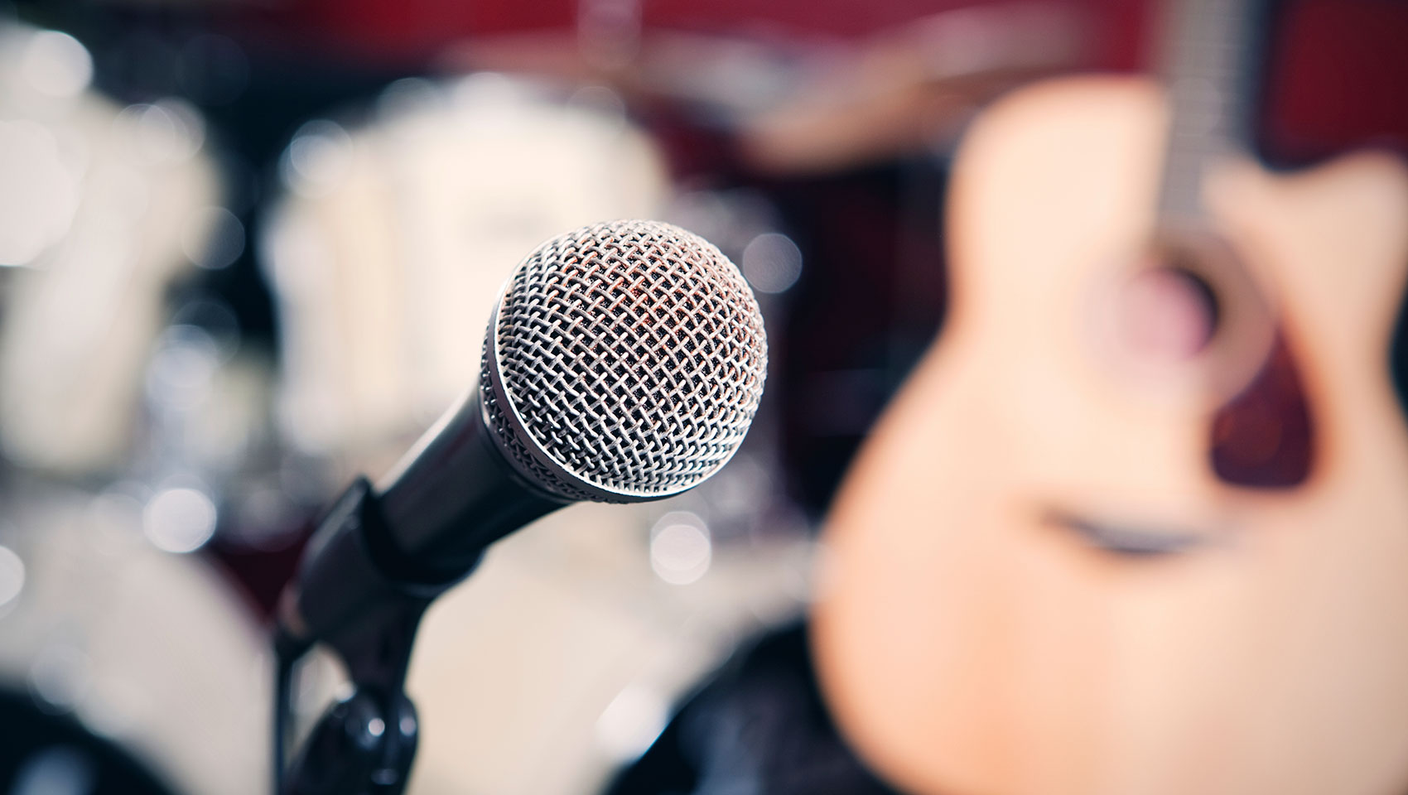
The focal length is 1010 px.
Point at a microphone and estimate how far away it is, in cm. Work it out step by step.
Position in the image: (553, 416)
Endpoints: (283, 631), (735, 272)
Span in pixels = √((735 - 283)² + (631 - 272)²) = 577 px
True span ≈ 10.9 cm
Depth = focal length · true span / span in pixels = 1010 · 10.9 / 577 = 19.1 cm
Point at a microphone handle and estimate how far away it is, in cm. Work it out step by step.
Position in the image: (456, 497)
Endpoints: (407, 577), (492, 436)
Span in pixels = √((492 - 407)² + (577 - 436)²) = 165 px
True span ≈ 3.4 cm
Depth = focal length · true span / span in pixels = 1010 · 3.4 / 165 = 20.8 cm
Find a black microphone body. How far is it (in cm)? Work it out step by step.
Position in the image: (412, 528)
Endpoints: (282, 626), (504, 460)
Span in pixels = √((504 - 282)² + (626 - 460)²) = 277 px
True span ≈ 6.0 cm
Depth = focal length · true span / span in pixels = 1010 · 6.0 / 277 = 21.9 cm
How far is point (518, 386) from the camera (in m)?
0.18
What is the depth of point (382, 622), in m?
0.23
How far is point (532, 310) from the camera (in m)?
0.19
